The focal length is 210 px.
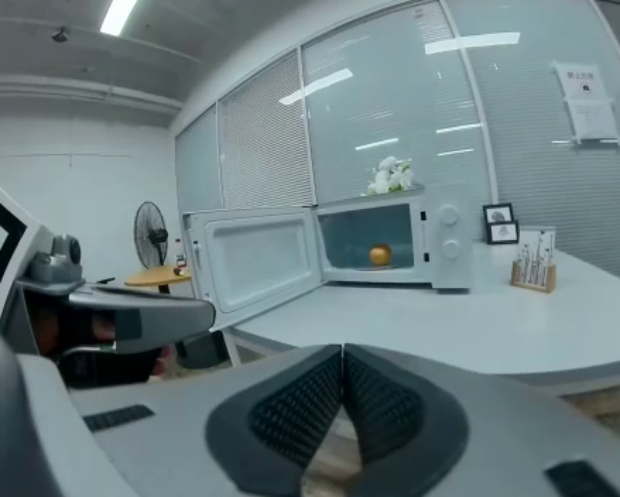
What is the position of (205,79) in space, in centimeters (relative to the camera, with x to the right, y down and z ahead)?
(-130.2, -196.0, 203.7)

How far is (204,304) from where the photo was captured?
160mm

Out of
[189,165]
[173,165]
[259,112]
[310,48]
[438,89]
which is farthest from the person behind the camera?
[173,165]

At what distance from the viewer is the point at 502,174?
783mm

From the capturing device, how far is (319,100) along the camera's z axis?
129.1 cm

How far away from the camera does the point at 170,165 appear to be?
8.599 ft

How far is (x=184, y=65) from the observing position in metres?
2.157

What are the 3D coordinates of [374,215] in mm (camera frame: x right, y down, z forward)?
(189, -98, 600)

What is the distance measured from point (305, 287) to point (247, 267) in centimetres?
19.2

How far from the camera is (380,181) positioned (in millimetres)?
583

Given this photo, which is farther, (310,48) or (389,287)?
(310,48)

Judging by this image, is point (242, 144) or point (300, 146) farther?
point (242, 144)

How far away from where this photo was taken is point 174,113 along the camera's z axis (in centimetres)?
246.1

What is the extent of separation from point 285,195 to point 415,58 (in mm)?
1262

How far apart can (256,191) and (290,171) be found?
0.393m

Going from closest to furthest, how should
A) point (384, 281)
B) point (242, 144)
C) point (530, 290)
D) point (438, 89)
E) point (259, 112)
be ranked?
point (530, 290)
point (384, 281)
point (438, 89)
point (259, 112)
point (242, 144)

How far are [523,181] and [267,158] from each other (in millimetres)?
1716

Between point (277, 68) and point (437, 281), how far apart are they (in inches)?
77.00

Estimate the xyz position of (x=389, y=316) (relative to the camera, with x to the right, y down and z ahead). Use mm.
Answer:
(152, 136, 390)

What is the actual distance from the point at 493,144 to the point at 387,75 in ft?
2.427

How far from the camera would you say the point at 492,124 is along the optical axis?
75.7 centimetres

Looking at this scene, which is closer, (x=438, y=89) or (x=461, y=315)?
(x=461, y=315)

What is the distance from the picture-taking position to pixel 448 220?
39.0cm
